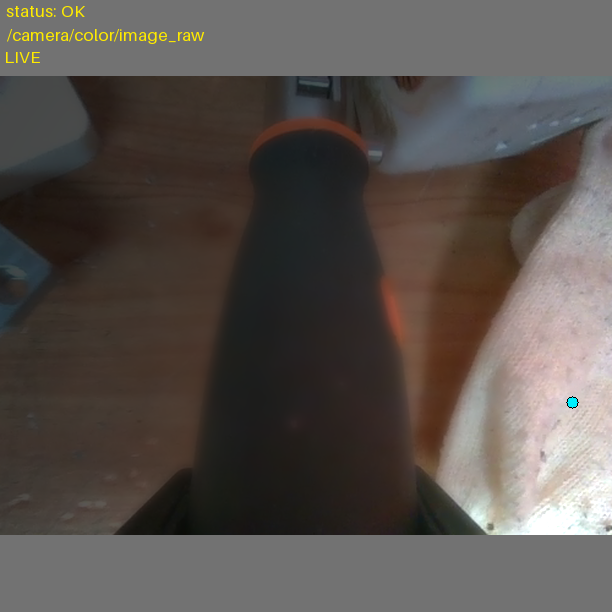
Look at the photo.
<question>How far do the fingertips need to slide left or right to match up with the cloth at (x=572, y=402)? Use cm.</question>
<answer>7.4 cm to the right</answer>
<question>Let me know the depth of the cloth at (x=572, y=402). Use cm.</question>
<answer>about 13.0 cm</answer>
